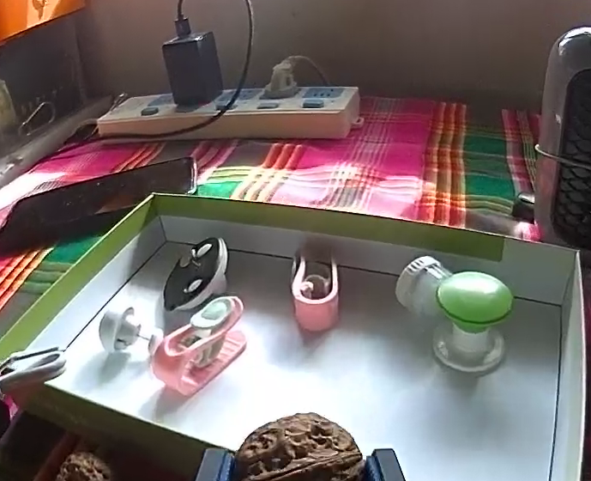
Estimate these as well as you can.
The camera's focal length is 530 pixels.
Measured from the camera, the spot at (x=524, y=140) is 428 millimetres away.
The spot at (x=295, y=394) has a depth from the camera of 217 millimetres.
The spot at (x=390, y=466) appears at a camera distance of 101 millimetres.
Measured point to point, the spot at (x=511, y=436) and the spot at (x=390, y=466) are 110 millimetres apart.
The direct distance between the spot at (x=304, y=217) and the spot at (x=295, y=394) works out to 98 millimetres.
